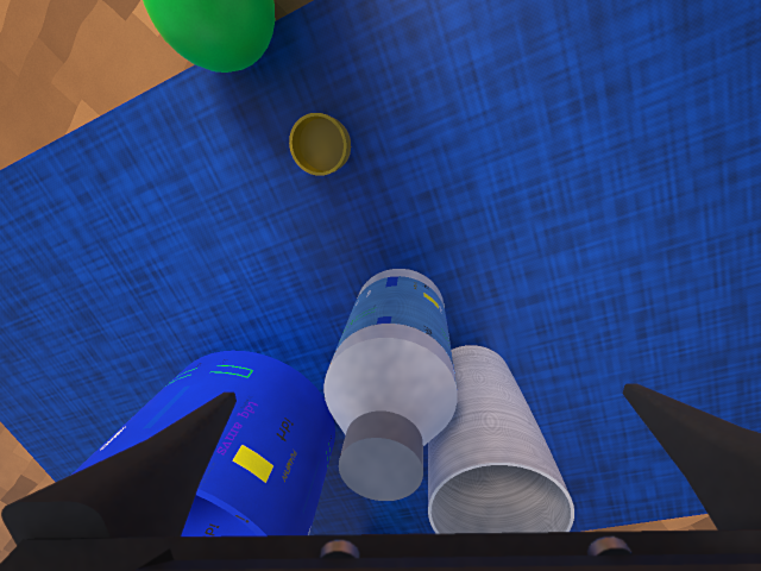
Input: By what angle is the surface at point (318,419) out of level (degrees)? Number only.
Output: 89
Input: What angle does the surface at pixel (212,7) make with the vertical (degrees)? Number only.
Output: 55
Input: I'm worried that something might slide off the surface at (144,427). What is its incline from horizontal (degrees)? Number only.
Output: 90
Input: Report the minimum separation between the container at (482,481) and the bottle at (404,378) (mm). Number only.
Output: 12
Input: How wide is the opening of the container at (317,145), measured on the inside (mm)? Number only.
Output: 29
